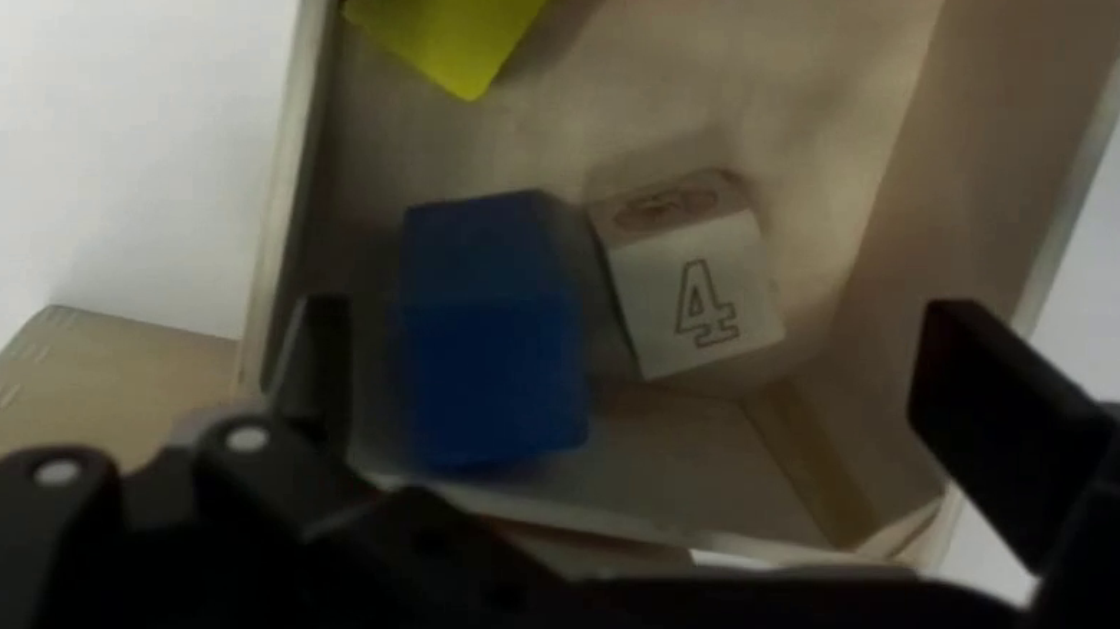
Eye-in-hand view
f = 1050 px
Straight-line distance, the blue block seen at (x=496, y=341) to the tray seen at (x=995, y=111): 0.104 meters.
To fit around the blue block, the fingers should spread 0.035 meters.
